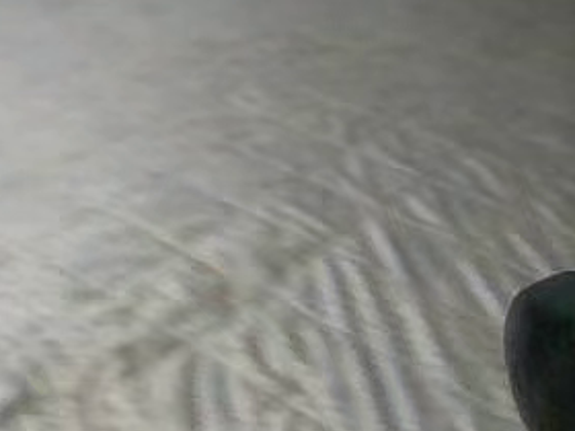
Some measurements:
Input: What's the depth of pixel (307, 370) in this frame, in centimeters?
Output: 64.3 cm.
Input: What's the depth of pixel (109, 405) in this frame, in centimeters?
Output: 59.0 cm.
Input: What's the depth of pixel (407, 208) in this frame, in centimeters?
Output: 85.7 cm.
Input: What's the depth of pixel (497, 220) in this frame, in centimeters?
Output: 85.7 cm.
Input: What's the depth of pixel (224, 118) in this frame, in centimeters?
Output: 98.6 cm.
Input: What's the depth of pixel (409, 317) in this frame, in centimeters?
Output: 71.3 cm.
